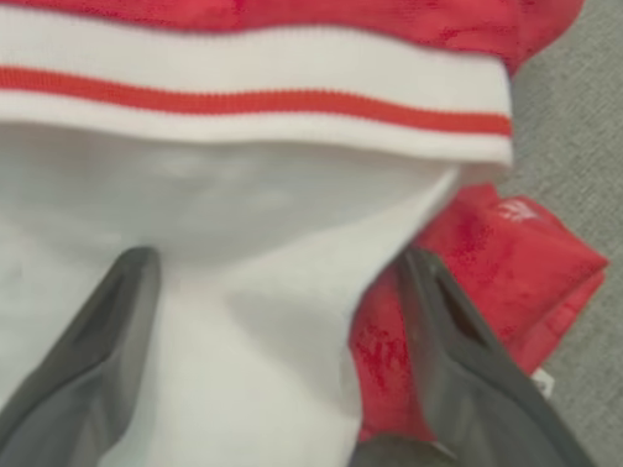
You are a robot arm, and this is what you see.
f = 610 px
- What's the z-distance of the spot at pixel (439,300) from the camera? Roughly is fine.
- Somewhere near 10 centimetres.
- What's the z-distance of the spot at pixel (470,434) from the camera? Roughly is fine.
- Somewhere near 8 centimetres.
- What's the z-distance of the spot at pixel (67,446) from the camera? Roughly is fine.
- Somewhere near 7 centimetres.
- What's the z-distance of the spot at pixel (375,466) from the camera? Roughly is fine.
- Somewhere near 11 centimetres.
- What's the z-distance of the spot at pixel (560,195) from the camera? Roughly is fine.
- Somewhere near 16 centimetres.
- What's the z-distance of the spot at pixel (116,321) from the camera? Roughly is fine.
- Somewhere near 9 centimetres.
